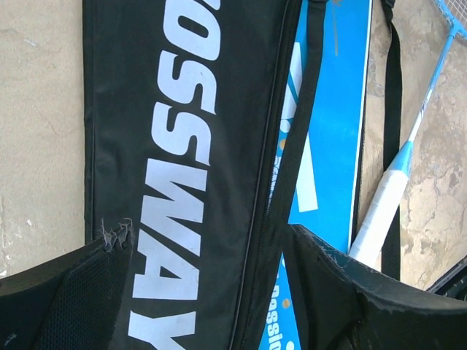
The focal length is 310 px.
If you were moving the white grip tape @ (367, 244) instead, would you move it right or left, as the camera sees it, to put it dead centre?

left

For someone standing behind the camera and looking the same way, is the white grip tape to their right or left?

right

